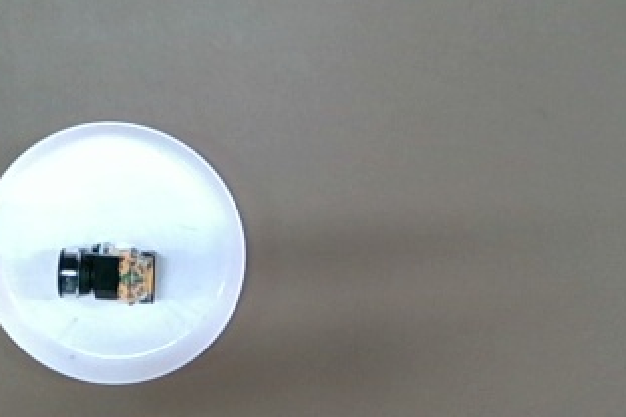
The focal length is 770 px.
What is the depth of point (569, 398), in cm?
58.3
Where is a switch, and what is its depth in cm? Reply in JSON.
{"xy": [108, 273], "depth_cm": 52.2}
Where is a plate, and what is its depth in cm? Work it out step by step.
Location: (68, 348)
Edge pixels: (17, 159), (207, 348)
Size in pixels = √((207 − 17)² + (348 − 159)²) = 268 px
True size ≈ 18.8 cm
Depth = focal length × true size / size in pixels = 770 × 18.8 / 268 = 54.0 cm
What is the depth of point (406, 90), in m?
0.541
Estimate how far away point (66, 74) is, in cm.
53.1
